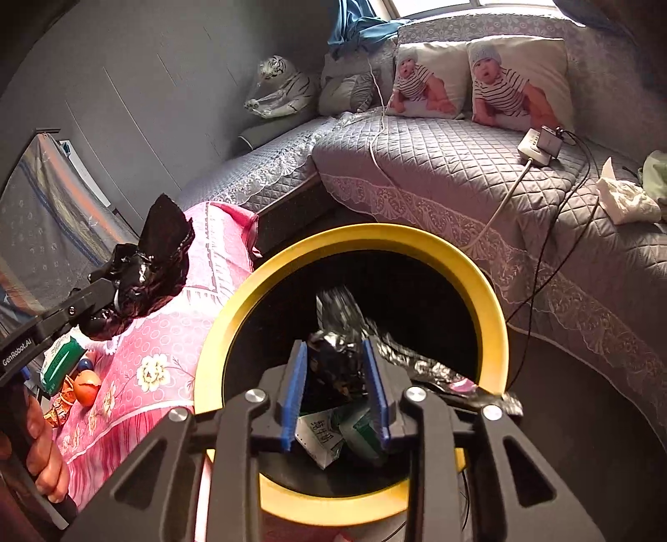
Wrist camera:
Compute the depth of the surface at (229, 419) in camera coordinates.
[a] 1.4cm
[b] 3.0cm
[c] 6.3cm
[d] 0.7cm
c
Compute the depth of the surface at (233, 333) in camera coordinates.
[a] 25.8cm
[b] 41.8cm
a
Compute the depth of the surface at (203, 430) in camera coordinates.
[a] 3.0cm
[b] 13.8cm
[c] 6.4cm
c
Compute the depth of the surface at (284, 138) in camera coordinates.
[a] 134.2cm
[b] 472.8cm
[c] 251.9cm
a
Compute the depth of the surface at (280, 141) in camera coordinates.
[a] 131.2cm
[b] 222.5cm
a
